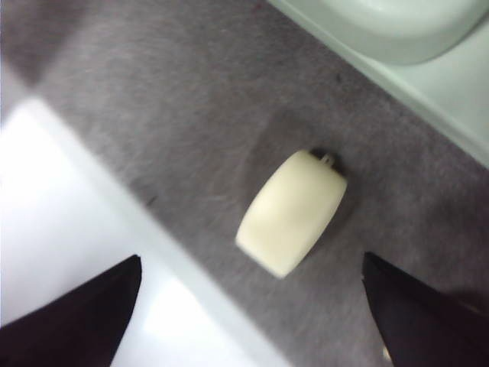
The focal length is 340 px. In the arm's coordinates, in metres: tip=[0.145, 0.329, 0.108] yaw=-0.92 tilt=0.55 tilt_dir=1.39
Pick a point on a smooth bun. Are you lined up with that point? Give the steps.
Smooth bun: pixel (290, 212)
Where the gripper would land: (285, 248)
Gap right in the picture ≈ 0.002 m
Gap up in the picture ≈ 0.017 m
Picture right, in the arm's axes = (cos(yaw), sin(yaw)) = (cos(-0.92), sin(-0.92)) = (0.606, -0.796)
Picture up, in the arm's axes = (-sin(yaw), cos(yaw)) = (0.796, 0.606)
Move = gap right × picture right + gap up × picture up = 0.002 × (0.606, -0.796) + 0.017 × (0.796, 0.606) = (0.015, 0.009) m
New position = tip + move = (0.145, 0.329) + (0.015, 0.009) = (0.160, 0.338) m
Length of the move = √(0.015² + 0.009²) = 0.017 m
Lined up (within 0.02 m)? 0.017 < 0.02, so yes
